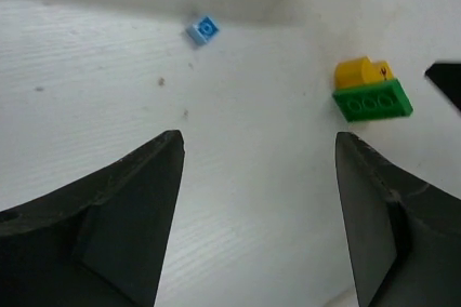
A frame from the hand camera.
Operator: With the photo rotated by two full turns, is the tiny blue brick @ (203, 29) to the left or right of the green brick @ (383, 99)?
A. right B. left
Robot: B. left
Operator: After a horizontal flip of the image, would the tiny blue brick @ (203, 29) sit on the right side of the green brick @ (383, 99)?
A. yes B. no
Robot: A. yes
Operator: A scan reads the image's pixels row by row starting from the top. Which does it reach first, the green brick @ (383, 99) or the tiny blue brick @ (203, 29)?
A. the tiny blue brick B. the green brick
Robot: A. the tiny blue brick
